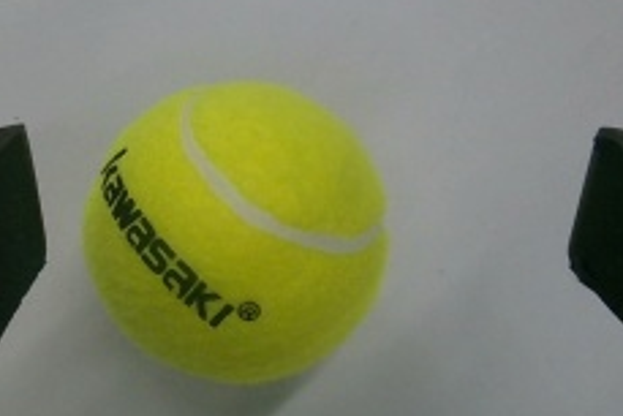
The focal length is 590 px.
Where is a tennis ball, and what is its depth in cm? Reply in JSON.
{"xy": [235, 210], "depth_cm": 10.3}
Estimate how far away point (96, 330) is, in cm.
15.3
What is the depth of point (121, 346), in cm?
15.3
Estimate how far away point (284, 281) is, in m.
0.105
